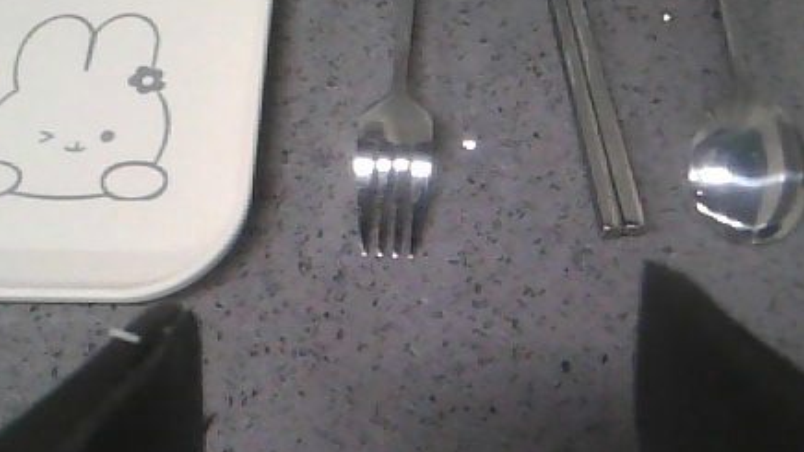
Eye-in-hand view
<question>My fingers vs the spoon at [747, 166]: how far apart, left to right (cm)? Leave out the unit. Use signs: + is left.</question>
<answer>-10.4</answer>
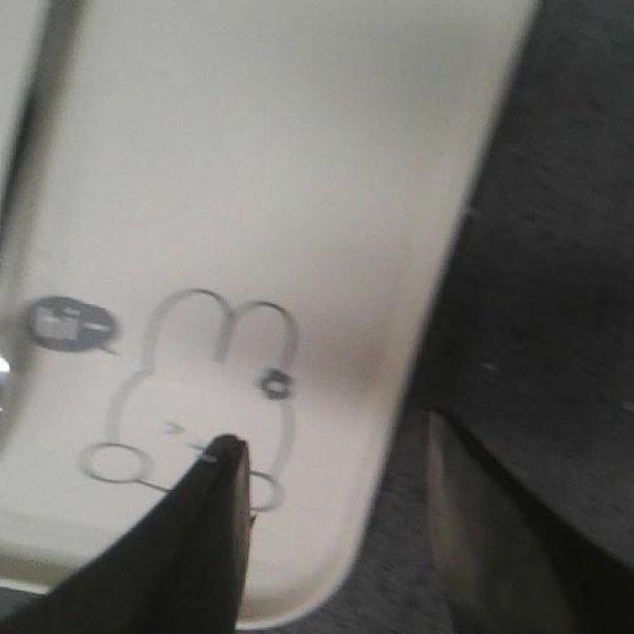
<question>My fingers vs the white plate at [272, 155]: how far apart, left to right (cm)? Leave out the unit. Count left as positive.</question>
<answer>2.3</answer>
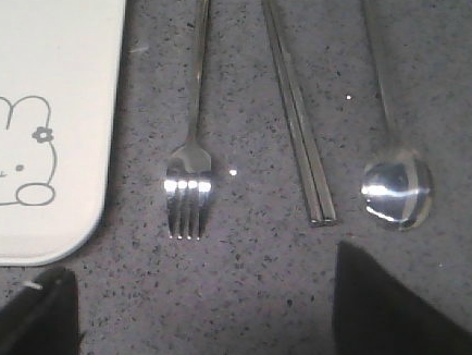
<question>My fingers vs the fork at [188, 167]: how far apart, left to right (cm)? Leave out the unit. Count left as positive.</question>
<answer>1.0</answer>
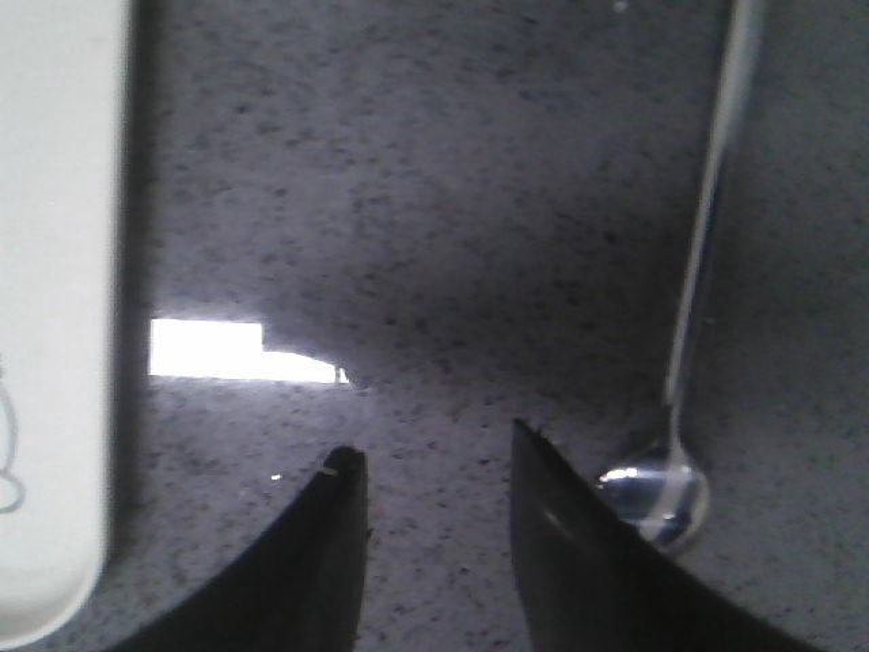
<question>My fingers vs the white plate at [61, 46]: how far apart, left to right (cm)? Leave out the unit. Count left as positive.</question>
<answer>10.1</answer>
